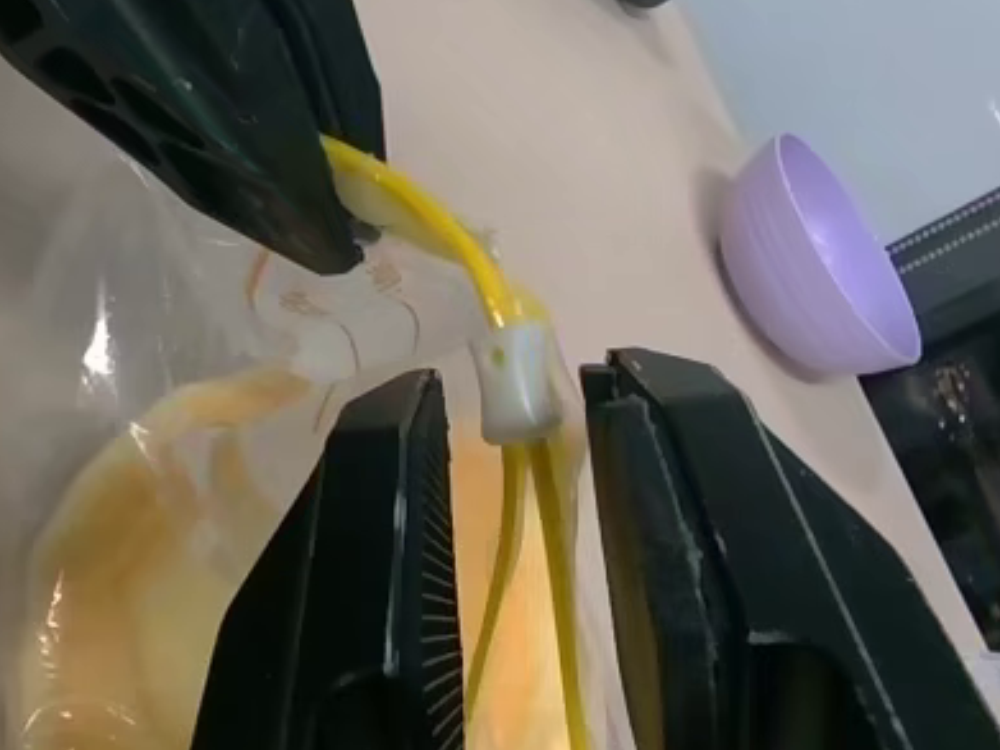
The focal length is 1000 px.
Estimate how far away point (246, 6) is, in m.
0.10
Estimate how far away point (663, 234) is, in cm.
46.2
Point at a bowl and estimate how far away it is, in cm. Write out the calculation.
Location: (814, 282)
Edge pixels: (743, 169), (873, 371)
Size in pixels = sqrt((873 - 743)^2 + (371 - 169)^2) = 240 px
Physical size ≈ 11.5 cm
Depth = focal length * physical size / size in pixels = 1000 * 11.5 / 240 = 47.9 cm
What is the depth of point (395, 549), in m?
0.07
